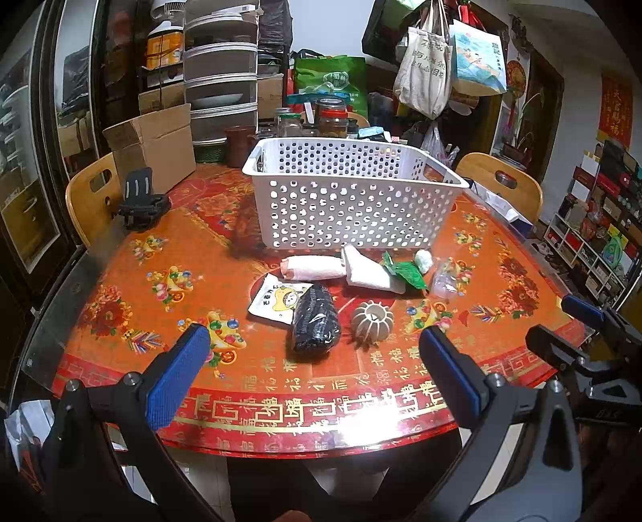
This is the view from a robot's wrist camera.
I'd like to know which is nearer the camera: the white basket @ 353,213 or the surface at 497,143. Reply in plain English. -> The white basket @ 353,213 is the nearer one.
How far is the surface at 203,113 from where the picture was taken? [centimeters] Reply in plain English. -> Estimated at 57.8 cm.
Distance of the surface at 308,376 from the lens? [centimeters] Reply in plain English. -> About 21.3 cm from the camera.
